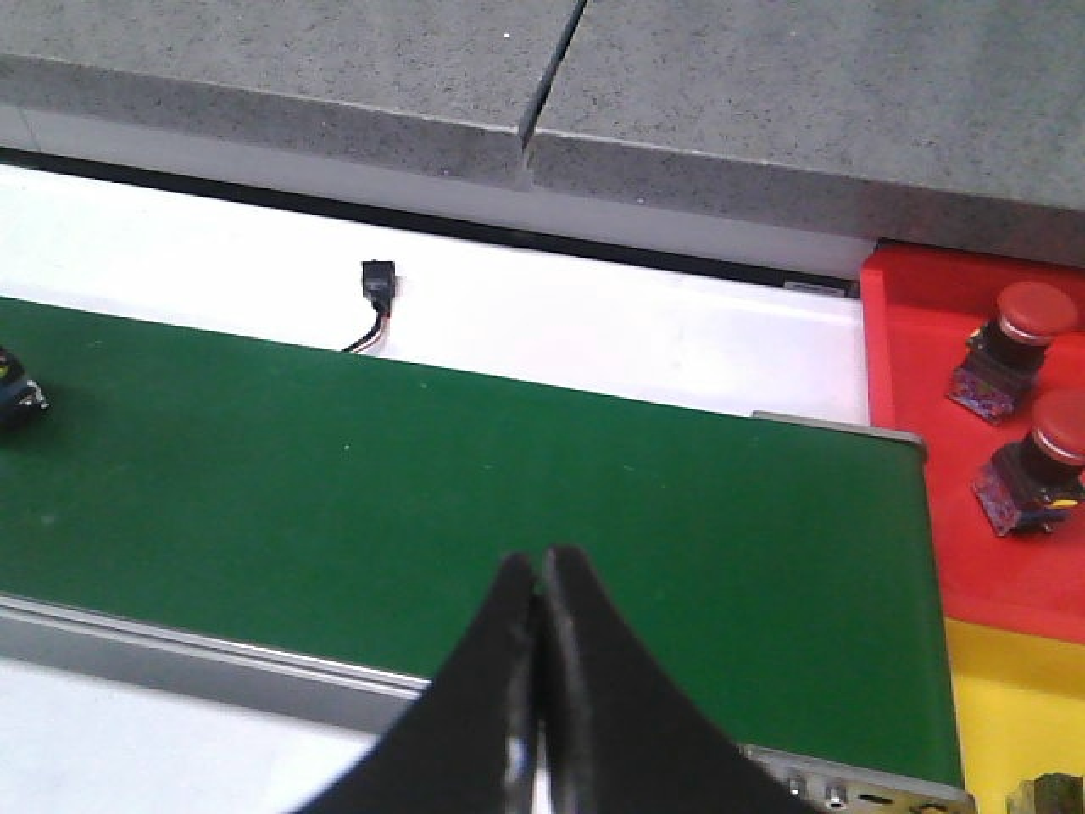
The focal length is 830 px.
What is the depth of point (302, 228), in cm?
57.3
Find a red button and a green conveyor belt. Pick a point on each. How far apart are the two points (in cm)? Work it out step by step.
Red button: at (1060, 407), depth ≈ 38.1 cm
Green conveyor belt: at (280, 496), depth ≈ 35.1 cm
Offset in the image plane ≈ 34.6 cm
Depth offset = 38.1 - 35.1 = 3.0 cm
Straight-line distance = √(offset in the image plane² + depth offset²) = √(34.6² + 3.0²) = 34.7 cm
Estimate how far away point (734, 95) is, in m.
0.516
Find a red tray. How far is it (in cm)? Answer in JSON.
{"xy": [928, 297], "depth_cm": 51.8}
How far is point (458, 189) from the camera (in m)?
0.545
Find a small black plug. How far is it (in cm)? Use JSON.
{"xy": [378, 272], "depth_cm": 52.3}
